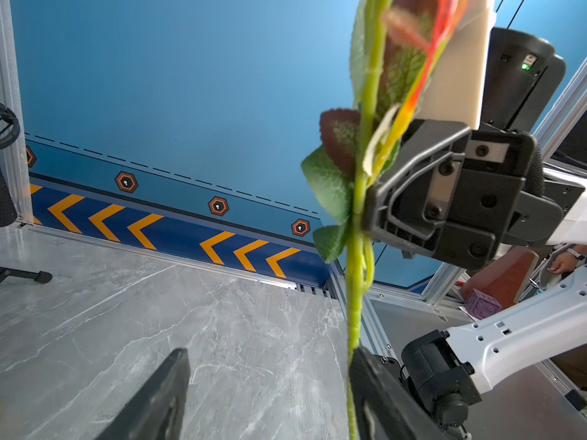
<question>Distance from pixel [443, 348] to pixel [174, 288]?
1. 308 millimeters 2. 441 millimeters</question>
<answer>2. 441 millimeters</answer>
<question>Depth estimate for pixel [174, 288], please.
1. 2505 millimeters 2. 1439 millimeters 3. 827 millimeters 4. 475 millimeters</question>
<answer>4. 475 millimeters</answer>
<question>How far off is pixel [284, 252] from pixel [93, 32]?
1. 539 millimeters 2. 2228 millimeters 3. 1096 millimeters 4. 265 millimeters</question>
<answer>1. 539 millimeters</answer>
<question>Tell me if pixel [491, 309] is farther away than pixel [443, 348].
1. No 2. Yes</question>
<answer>2. Yes</answer>
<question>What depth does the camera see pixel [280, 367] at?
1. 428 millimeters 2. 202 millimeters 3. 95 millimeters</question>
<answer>1. 428 millimeters</answer>
